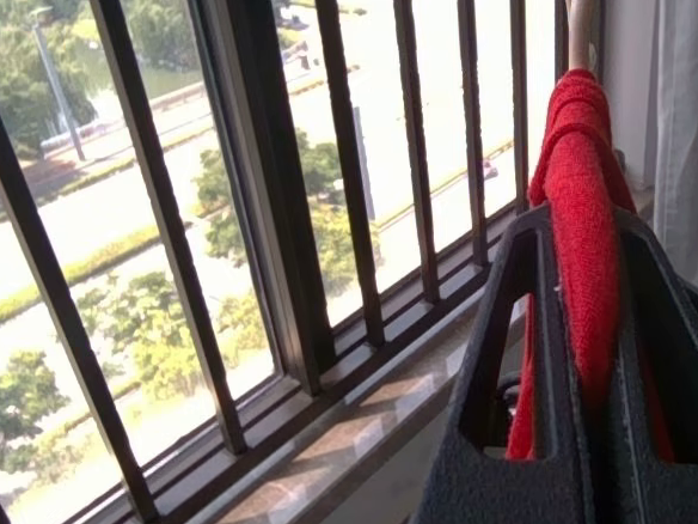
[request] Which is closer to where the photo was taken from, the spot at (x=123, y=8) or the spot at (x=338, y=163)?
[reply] The spot at (x=123, y=8)
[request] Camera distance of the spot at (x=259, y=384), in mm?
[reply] Approx. 1143 mm
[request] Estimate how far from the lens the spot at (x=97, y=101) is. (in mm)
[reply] Approx. 831 mm
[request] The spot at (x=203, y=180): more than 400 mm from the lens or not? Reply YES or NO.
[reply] YES
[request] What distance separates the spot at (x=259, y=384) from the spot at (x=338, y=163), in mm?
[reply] Approx. 331 mm
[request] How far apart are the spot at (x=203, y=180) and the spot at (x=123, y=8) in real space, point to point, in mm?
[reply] Approx. 220 mm
